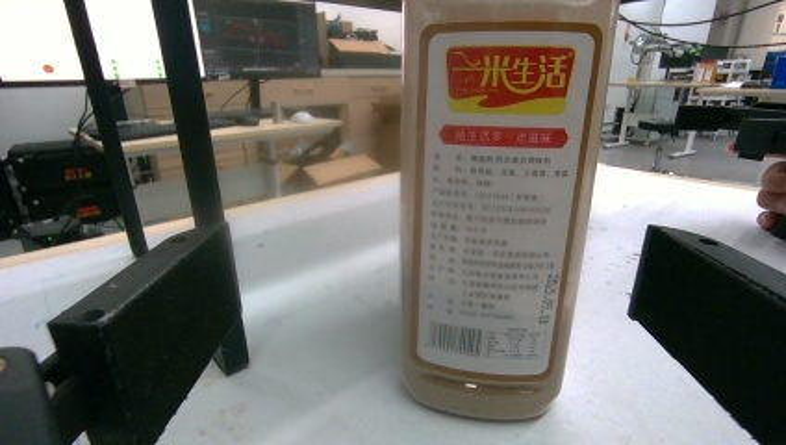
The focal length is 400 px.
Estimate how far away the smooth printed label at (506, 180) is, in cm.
14.5
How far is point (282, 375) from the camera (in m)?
0.196
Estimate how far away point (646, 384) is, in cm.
18.9
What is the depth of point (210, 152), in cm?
16.0
